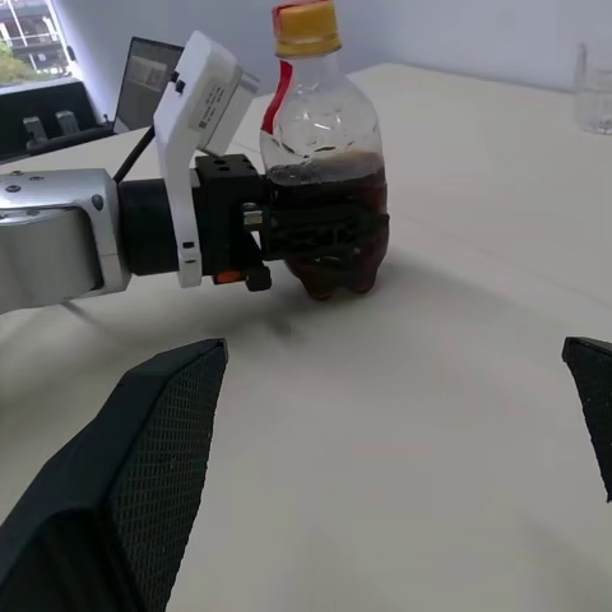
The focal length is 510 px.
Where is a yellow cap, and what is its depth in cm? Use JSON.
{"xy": [305, 24], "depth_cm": 24.5}
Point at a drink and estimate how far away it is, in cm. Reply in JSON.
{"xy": [349, 177], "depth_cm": 27.1}
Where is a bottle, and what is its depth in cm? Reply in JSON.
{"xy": [321, 145], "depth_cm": 26.6}
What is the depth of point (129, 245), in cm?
25.1
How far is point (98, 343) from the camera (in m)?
0.306
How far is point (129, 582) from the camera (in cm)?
6.1
